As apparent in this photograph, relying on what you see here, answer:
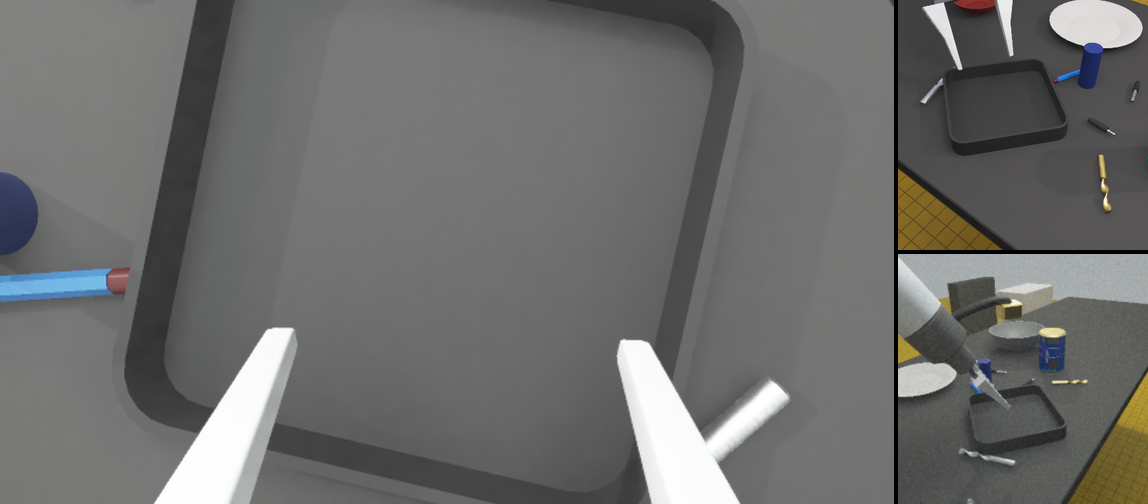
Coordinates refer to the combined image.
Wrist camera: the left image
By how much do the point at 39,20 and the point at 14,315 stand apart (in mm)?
109

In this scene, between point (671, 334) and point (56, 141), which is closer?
point (671, 334)

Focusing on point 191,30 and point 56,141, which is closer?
point 191,30

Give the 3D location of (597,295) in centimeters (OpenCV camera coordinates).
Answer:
(5.2, 1.5, 21.4)

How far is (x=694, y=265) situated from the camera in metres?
0.191

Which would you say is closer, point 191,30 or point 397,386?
point 191,30

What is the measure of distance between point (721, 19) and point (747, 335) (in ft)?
0.344

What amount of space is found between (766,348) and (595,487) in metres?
0.076

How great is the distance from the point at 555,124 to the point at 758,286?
8.9cm

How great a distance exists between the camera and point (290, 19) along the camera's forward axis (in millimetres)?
219

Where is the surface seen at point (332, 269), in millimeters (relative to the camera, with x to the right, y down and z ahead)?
(-41, 6, 219)

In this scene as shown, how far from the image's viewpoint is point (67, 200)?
228 mm

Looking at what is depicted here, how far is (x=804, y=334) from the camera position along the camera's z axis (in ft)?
0.701

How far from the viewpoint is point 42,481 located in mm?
230

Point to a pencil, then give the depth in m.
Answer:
(64, 284), 0.219 m

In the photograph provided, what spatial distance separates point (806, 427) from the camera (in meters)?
0.214

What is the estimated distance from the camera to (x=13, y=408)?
23.0 centimetres

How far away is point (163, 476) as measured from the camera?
0.227 meters
